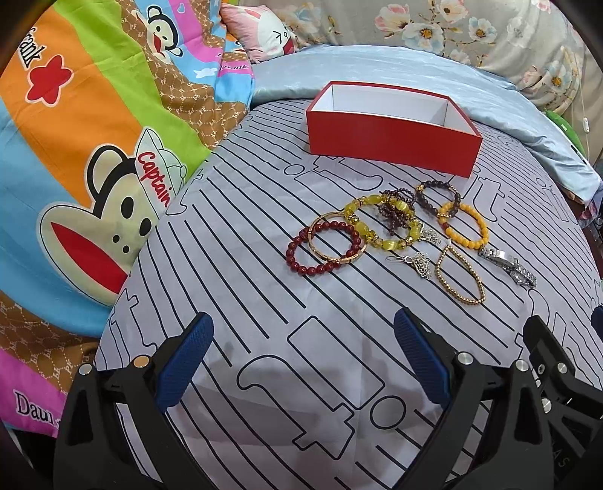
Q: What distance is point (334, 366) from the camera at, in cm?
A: Somewhere near 14.7 cm.
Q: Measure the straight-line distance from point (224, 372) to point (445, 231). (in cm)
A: Approximately 24.0 cm.
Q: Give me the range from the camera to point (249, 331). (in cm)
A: 17.0 cm or so.
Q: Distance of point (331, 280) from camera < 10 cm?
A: no
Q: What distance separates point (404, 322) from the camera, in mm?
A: Somewhere near 100 mm.
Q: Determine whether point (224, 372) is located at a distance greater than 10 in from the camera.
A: no
